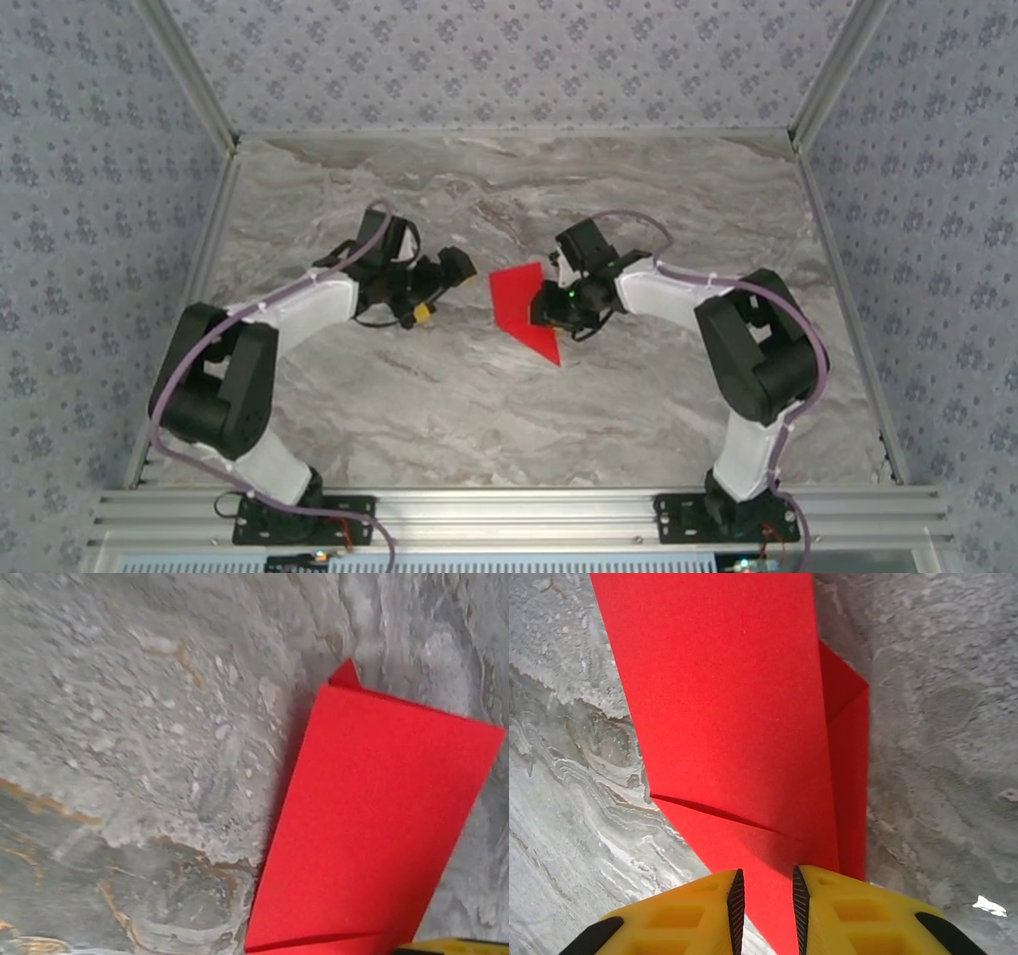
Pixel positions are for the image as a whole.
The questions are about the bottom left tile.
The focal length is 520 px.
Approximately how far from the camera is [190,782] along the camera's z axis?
152 millimetres

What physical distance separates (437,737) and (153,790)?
0.390ft

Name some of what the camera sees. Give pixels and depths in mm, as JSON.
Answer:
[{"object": "sheet", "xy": [366, 815], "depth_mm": 199}]

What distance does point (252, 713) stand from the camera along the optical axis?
162 mm

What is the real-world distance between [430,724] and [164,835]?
11.3 cm

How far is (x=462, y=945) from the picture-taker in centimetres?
23.1

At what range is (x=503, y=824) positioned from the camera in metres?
0.320

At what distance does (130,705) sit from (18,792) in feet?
0.115

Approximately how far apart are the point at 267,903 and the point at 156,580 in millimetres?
114

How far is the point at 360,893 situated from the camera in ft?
0.686

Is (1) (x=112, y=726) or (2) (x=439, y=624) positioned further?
(2) (x=439, y=624)

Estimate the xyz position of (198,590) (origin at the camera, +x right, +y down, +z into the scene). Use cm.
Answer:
(-1.5, -4.6, 14.1)

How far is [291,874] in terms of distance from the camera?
0.612 ft

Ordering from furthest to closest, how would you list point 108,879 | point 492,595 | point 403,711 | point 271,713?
point 492,595
point 403,711
point 271,713
point 108,879

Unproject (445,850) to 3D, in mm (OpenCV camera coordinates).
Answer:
(84, 38, 226)

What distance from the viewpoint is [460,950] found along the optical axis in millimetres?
228

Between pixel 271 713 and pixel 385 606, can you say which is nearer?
pixel 271 713

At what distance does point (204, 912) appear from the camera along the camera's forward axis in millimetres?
166
